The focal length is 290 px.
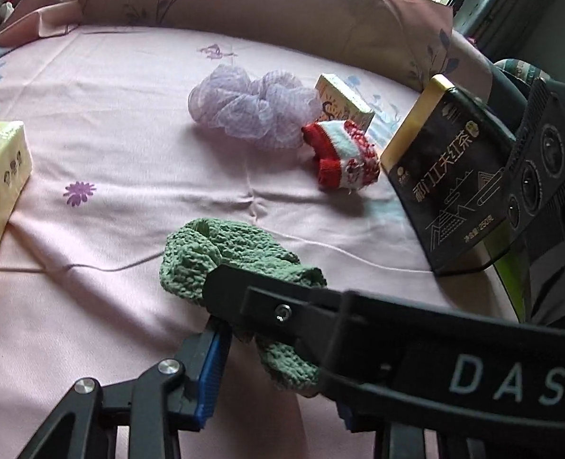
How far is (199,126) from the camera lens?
24.2cm

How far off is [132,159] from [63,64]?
0.716 ft

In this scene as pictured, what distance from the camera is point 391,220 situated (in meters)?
0.253

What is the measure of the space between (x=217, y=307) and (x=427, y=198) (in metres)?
0.219

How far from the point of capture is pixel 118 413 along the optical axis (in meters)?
0.059

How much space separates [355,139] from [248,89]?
0.346 feet

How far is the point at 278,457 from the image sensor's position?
112 mm

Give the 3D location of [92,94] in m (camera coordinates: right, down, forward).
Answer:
(-0.190, -0.137, 0.222)

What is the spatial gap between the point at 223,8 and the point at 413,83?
436mm

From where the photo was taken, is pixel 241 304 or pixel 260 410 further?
pixel 260 410

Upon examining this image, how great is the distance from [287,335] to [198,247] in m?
0.065

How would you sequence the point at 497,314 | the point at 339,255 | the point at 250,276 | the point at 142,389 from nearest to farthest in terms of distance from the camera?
1. the point at 142,389
2. the point at 250,276
3. the point at 339,255
4. the point at 497,314

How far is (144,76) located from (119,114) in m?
0.081

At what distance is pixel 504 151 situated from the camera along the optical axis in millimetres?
162

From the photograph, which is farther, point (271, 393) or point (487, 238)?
point (487, 238)

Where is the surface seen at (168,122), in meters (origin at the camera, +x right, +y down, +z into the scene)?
(-0.101, -0.096, 0.232)

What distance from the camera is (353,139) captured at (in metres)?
0.237

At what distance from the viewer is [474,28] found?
2.740 ft

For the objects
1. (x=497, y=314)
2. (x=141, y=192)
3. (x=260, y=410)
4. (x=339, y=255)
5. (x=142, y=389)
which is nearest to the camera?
(x=142, y=389)

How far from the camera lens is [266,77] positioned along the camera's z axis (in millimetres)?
272

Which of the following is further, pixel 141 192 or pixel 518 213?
pixel 141 192

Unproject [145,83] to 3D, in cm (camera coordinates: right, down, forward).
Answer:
(-14.4, -15.6, 25.7)

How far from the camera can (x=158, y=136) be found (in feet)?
0.721
